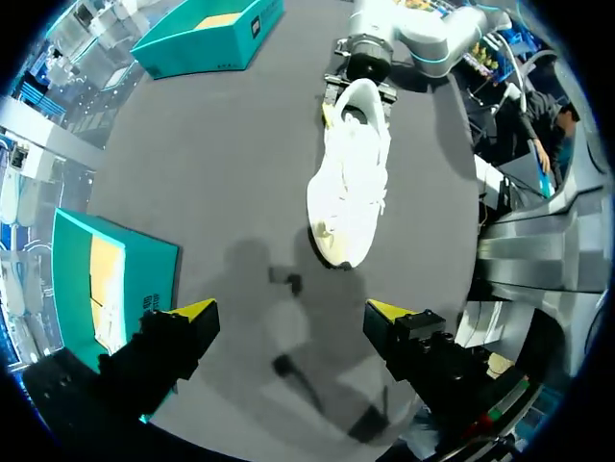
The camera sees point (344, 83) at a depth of 0.286 meters.
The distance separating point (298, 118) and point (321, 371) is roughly 0.477 meters.
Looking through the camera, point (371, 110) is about 0.275 meters away.
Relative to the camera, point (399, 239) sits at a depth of 0.336 meters.
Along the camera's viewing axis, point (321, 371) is 0.315 meters out.
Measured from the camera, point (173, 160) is 0.331 meters away.
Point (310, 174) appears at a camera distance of 0.338 meters.
